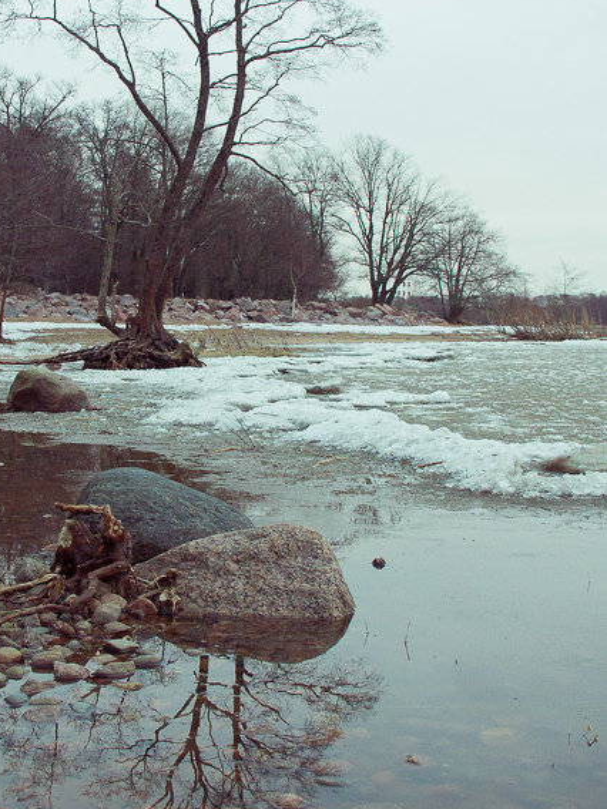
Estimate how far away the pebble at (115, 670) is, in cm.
295.7
